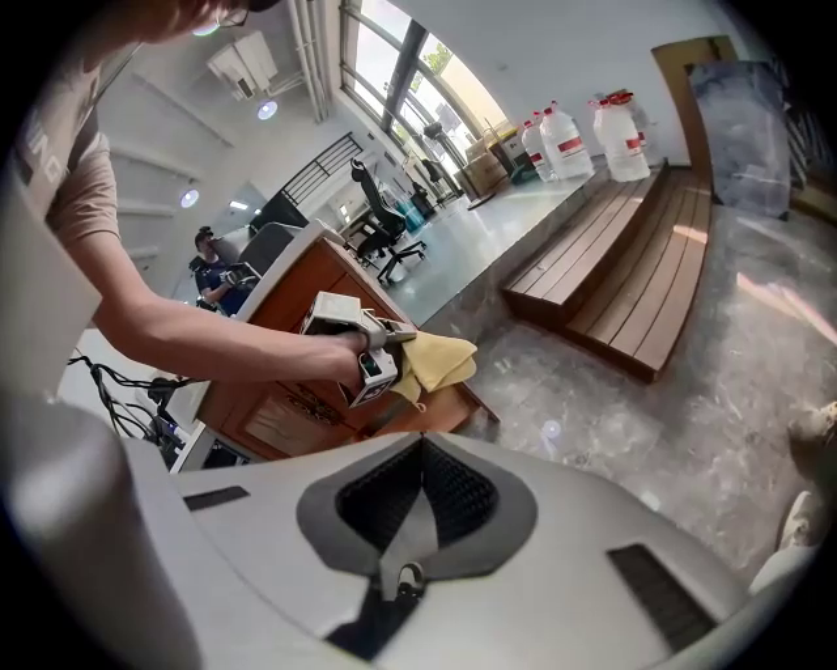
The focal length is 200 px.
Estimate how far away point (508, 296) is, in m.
0.845
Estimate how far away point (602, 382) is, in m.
0.496
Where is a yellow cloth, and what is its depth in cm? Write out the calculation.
Location: (437, 361)
Opposite edges: (403, 363), (465, 380)
Size in pixels = sqrt((465 - 403)^2 + (380 - 363)^2) = 64 px
True size: about 12.7 cm
Depth = focal length * true size / size in pixels = 200 * 12.7 / 64 = 39.7 cm
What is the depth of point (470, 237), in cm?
130.6
